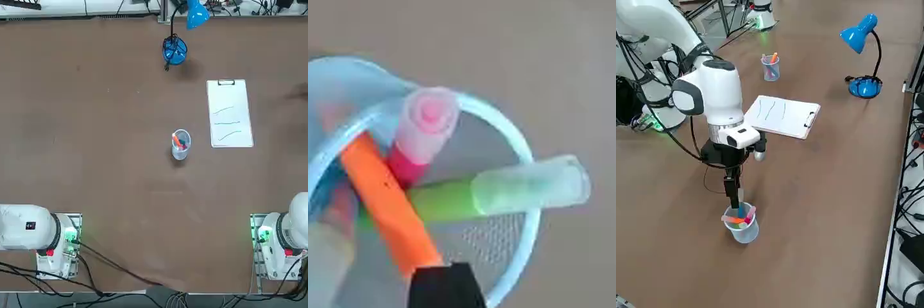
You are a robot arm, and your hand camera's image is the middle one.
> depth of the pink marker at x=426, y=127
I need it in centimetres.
16.7 centimetres, roughly.
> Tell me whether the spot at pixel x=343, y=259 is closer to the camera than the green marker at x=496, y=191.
Yes.
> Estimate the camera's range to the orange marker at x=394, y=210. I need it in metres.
Looks like 0.217 metres.
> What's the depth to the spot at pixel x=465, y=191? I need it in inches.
8.1 inches from the camera.
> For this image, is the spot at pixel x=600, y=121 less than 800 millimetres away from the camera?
Yes.
